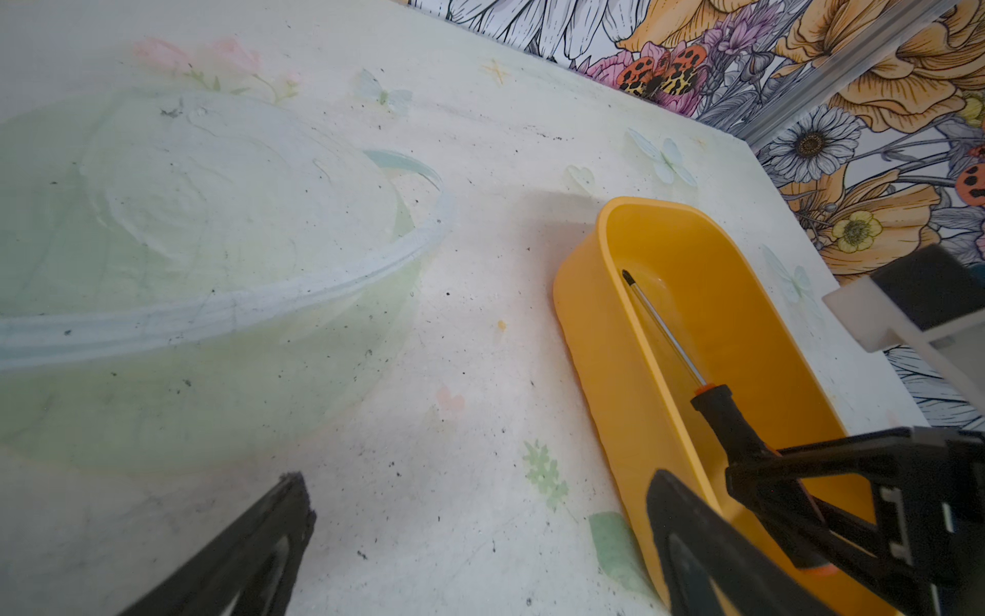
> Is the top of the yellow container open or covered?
The top of the yellow container is open.
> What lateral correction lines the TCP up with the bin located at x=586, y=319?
Right by 6.2 cm
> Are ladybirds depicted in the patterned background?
Yes, ladybirds are depicted among the flowers in the background.
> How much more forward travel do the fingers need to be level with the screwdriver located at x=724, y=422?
Roughly 10.1 cm
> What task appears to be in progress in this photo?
A screwdriver appears to be being placed into or taken out of a container.
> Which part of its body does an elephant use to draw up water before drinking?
Its trunk
